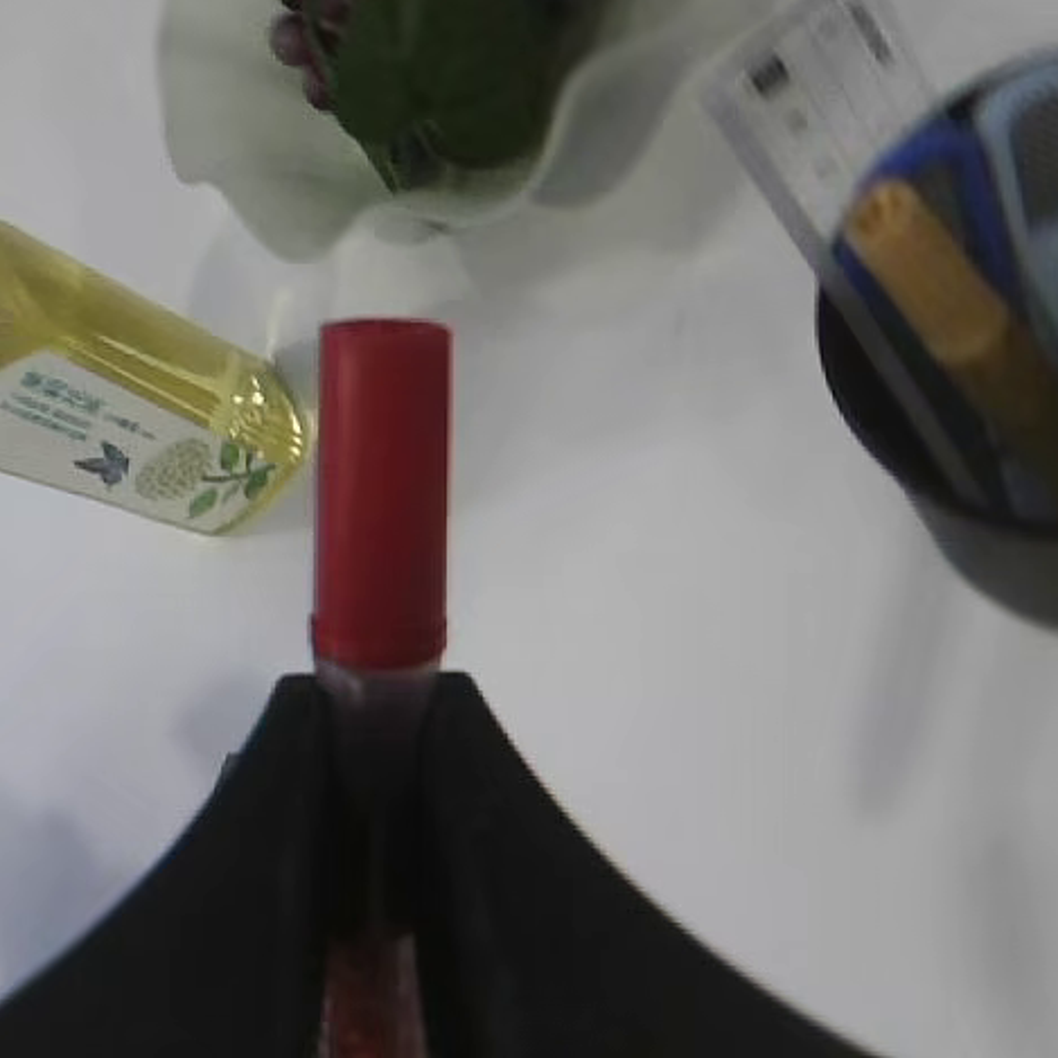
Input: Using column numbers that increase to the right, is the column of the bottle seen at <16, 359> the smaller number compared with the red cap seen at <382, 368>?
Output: yes
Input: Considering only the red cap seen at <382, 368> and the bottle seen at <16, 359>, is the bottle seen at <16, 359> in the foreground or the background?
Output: the background
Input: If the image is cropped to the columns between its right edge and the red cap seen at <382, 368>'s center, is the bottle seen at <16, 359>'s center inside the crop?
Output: no
